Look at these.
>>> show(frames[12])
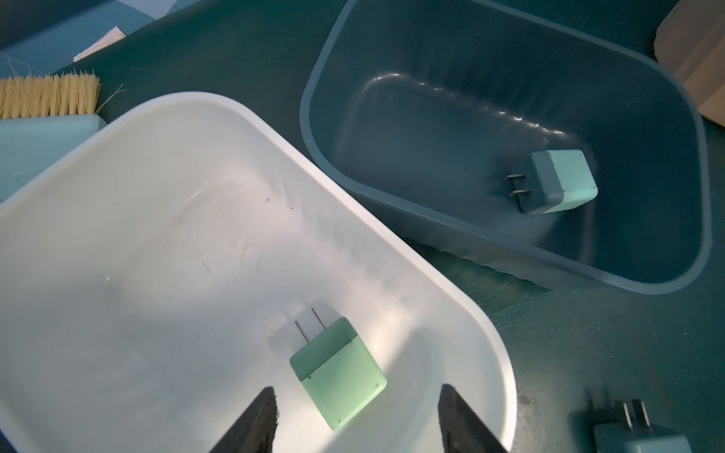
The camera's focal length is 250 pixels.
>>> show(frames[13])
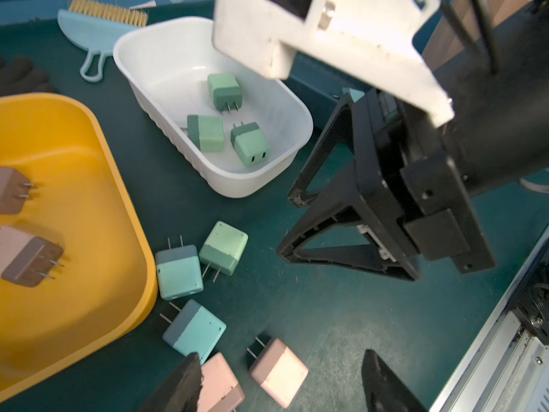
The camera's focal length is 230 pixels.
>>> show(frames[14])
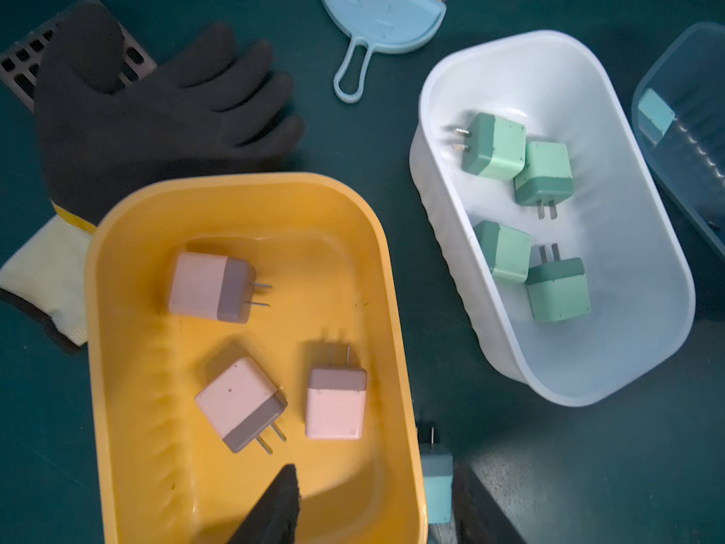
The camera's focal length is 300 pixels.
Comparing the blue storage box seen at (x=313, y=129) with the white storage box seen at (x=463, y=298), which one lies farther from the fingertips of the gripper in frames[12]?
the blue storage box
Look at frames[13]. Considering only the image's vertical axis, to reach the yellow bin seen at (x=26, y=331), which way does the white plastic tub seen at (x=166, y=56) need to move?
down
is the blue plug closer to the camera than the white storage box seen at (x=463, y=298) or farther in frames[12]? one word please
farther
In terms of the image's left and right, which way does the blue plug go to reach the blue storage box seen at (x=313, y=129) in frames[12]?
left
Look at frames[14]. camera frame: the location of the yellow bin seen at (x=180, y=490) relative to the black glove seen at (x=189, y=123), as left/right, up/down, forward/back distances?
left 0.2 cm, down 22.9 cm and back 0.6 cm
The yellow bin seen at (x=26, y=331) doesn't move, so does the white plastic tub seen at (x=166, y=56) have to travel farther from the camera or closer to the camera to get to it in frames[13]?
closer
